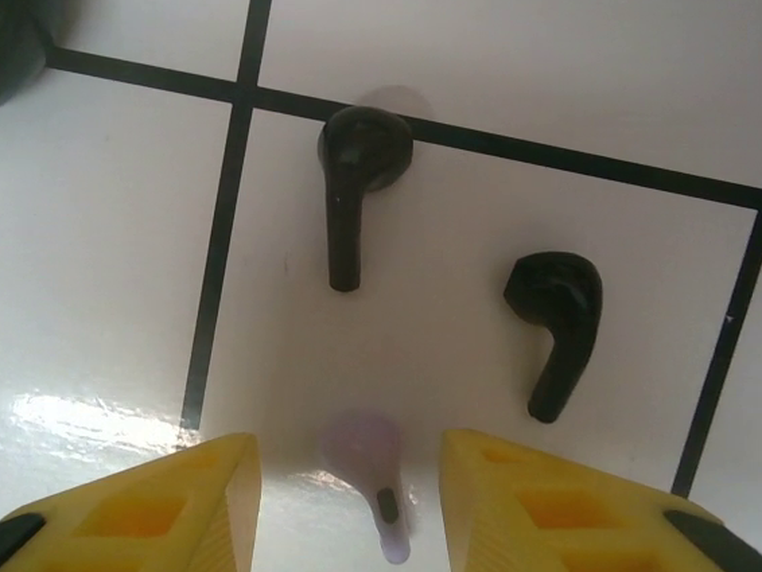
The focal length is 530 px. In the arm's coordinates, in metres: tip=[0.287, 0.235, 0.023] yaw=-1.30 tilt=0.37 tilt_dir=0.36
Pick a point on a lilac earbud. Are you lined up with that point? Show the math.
Lilac earbud: pixel (360, 444)
Going straight down, the gripper lands at: (351, 429)
Error right in the image: about 0.002 m
Error up in the image: about -0.003 m
Image right, in the arm's axes = (cos(yaw), sin(yaw)) = (cos(-1.30), sin(-1.30)) = (0.267, -0.964)
Image up, in the arm's axes = (-sin(yaw), cos(yaw)) = (0.964, 0.267)
Move = error right * image right + error up * image up = 0.002 * (0.267, -0.964) + (-0.003) * (0.964, 0.267) = (-0.002, -0.003) m
New position = tip + move = (0.287, 0.235) + (-0.002, -0.003) = (0.285, 0.232) m
Length of the move = sqrt((-0.002)^2 + (-0.003)^2) = 0.004 m
Lined up (within 0.02 m)? 0.004 < 0.02, so yes
